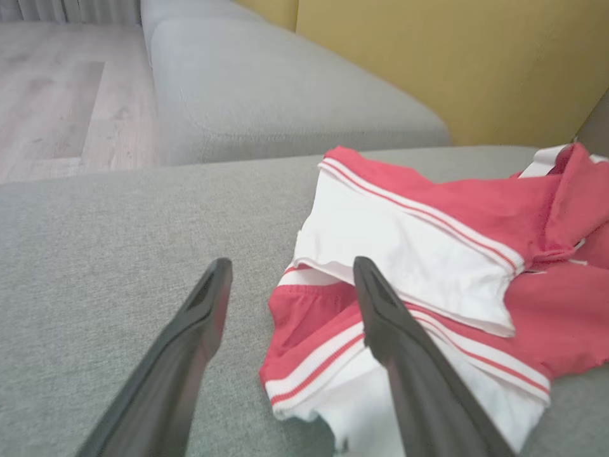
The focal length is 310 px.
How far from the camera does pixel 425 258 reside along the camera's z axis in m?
0.20

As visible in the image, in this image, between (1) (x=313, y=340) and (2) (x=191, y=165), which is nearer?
(1) (x=313, y=340)

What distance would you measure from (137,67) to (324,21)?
118.4cm

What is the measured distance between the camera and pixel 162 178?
0.951 feet

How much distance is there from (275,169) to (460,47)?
60.7 centimetres

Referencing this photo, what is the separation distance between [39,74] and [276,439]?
2.08 metres

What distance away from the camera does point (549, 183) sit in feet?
0.88

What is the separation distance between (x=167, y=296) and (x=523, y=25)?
2.453 feet

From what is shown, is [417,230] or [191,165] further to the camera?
[191,165]

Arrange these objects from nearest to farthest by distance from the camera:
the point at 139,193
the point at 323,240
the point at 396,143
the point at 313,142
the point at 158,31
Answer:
the point at 323,240, the point at 139,193, the point at 313,142, the point at 396,143, the point at 158,31

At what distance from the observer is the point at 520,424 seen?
134 mm

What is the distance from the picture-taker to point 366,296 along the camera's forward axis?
0.297 feet

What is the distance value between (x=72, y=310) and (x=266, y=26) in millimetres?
1311

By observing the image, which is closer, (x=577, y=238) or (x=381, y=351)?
(x=381, y=351)

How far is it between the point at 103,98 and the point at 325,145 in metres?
1.30

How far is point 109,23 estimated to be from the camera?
2639 mm

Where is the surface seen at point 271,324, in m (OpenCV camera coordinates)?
(-0.019, 0.054, 0.170)

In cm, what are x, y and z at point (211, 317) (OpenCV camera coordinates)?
(-2.5, 2.3, 8.0)

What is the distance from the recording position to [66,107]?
1.22 m

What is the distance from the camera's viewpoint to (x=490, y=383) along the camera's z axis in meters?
0.14

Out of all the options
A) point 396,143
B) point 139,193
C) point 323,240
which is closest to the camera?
point 323,240

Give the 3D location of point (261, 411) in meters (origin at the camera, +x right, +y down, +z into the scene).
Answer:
(-0.020, 0.083, 0.135)

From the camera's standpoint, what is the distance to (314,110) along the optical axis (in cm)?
55.8
